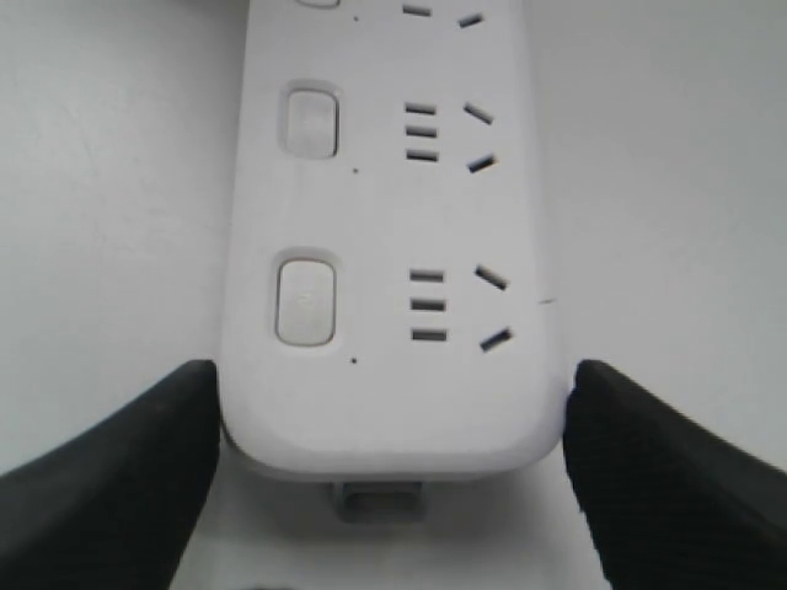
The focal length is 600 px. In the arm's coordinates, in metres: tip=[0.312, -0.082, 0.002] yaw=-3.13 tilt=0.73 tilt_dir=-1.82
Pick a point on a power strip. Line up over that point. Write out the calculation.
Power strip: pixel (394, 393)
Where the gripper would land: (399, 428)
Offset right in the image: about -0.006 m
Offset up in the image: about 0.004 m
Image right, in the arm's axes = (cos(yaw), sin(yaw)) = (cos(-3.13), sin(-3.13)) = (-1.000, -0.012)
Image up, in the arm's axes = (-sin(yaw), cos(yaw)) = (0.012, -1.000)
Move = offset right * image right + offset up * image up = -0.006 * (-1.000, -0.012) + 0.004 * (0.012, -1.000) = (0.006, -0.004) m
Target = tip + move = (0.312, -0.082) + (0.006, -0.004) = (0.318, -0.086) m
Length of the move = sqrt(0.006^2 + (-0.004)^2) = 0.007 m
Lined up already (within 0.02 m)? 0.007 < 0.02, so yes
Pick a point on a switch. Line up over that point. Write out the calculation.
Switch: pixel (305, 299)
Where the gripper would land: (399, 428)
Offset right in the image: about -0.022 m
Offset up in the image: about 0.021 m
Image right, in the arm's axes = (cos(yaw), sin(yaw)) = (cos(-3.13), sin(-3.13)) = (-1.000, -0.012)
Image up, in the arm's axes = (-sin(yaw), cos(yaw)) = (0.012, -1.000)
Move = offset right * image right + offset up * image up = -0.022 * (-1.000, -0.012) + 0.021 * (0.012, -1.000) = (0.022, -0.021) m
Target = tip + move = (0.312, -0.082) + (0.022, -0.021) = (0.334, -0.103) m
Length of the move = sqrt(0.022^2 + (-0.021)^2) = 0.030 m
Lined up already (within 0.02 m)? 0.030 >= 0.02, so no
